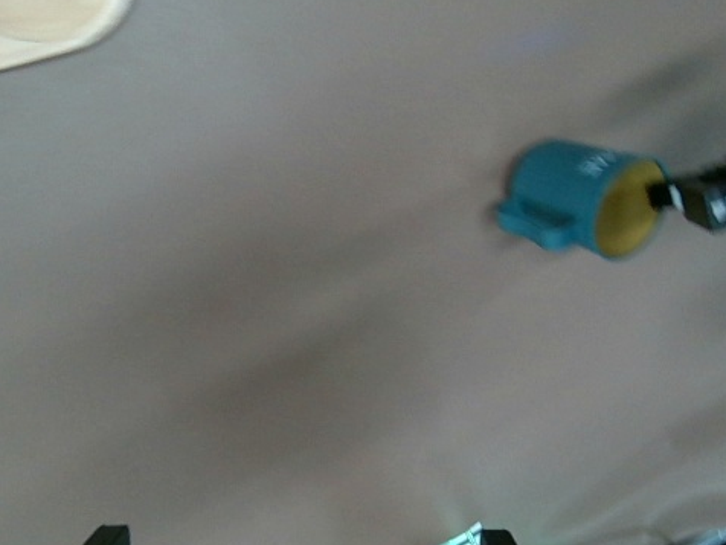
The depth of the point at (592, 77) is 51.7 cm.
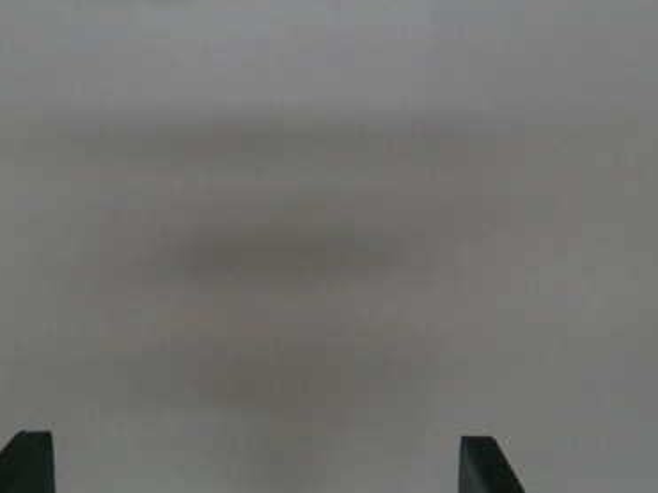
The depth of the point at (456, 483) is 68.2 cm.
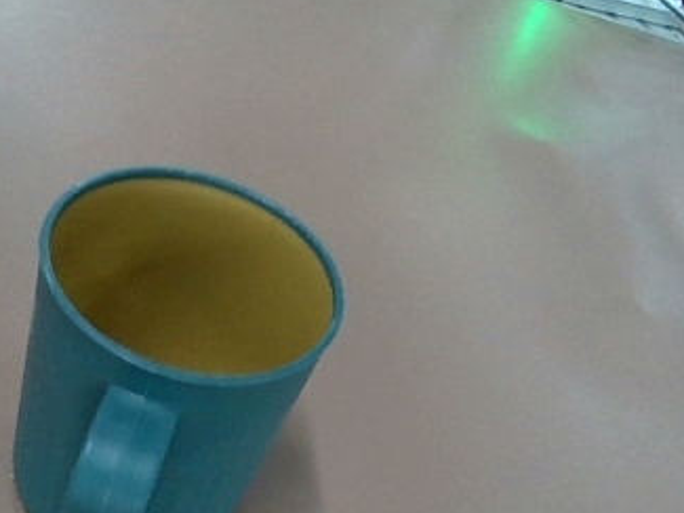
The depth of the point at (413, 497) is 29.9 cm.
